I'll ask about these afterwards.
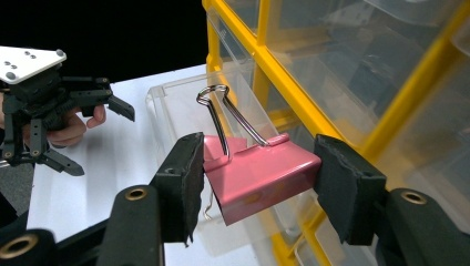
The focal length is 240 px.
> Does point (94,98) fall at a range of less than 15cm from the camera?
No
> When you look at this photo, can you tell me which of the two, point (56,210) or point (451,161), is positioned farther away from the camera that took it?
point (56,210)
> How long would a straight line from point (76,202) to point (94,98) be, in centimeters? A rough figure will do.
15
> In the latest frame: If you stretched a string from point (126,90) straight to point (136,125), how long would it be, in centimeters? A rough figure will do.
11
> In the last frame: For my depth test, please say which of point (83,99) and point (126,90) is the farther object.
point (126,90)
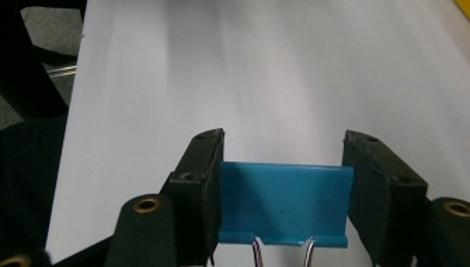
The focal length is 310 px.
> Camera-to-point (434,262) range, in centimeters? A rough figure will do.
6
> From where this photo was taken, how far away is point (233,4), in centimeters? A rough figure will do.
25
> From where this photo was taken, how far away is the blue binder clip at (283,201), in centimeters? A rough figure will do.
8
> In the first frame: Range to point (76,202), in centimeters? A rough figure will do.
34
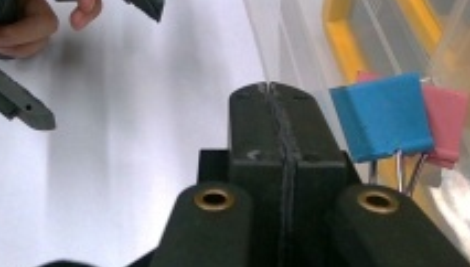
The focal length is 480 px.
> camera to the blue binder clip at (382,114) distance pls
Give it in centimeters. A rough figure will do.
19
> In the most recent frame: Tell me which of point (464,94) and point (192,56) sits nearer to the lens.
point (464,94)
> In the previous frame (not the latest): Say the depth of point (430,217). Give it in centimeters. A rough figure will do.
6
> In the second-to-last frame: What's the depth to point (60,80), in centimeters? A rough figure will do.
116
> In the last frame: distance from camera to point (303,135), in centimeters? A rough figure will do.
9
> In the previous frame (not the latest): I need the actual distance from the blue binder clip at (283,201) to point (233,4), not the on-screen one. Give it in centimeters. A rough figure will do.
21
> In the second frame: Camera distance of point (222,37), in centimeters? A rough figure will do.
23
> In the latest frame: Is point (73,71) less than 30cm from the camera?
No
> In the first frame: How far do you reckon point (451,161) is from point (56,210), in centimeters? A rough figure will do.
41
